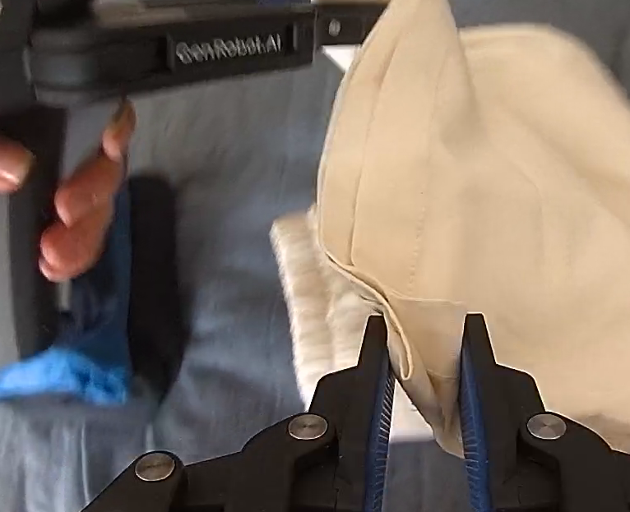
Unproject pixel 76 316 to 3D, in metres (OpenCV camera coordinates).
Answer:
(-0.133, 0.036, 0.259)

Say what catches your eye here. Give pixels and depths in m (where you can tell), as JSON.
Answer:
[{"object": "cream pants", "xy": [540, 219]}, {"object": "blue cloth", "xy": [37, 381], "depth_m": 0.296}]

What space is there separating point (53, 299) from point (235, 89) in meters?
0.28

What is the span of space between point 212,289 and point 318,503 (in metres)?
0.26

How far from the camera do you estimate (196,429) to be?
0.28 meters

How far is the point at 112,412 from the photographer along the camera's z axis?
31.7 centimetres

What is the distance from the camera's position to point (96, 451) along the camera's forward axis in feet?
1.04

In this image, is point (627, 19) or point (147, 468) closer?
point (147, 468)

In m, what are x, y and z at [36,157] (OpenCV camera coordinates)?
(-0.089, -0.027, 0.141)

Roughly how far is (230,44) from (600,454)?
0.388ft

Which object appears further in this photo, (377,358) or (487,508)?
(377,358)

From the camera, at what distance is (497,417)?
0.08 metres

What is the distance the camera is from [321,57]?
36.8cm

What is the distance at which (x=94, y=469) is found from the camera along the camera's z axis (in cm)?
31.1

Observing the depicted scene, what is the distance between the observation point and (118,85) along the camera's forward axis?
0.10 meters

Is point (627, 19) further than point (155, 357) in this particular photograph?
No

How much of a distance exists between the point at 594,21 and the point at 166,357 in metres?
0.35

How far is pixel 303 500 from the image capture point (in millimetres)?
71
